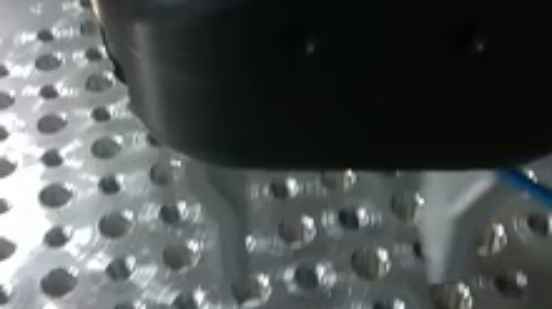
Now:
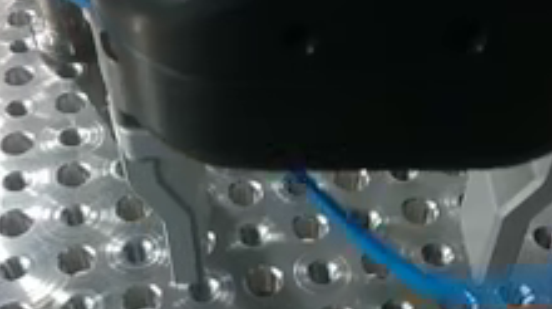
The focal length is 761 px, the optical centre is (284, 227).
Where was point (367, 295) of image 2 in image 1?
out of view
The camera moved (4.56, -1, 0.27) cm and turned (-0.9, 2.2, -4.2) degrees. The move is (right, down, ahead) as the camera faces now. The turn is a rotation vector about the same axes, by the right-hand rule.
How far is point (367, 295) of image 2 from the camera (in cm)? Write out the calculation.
Same point in image 1: out of view, so can't triangulate
Estimated depth ≈ 17.7 cm
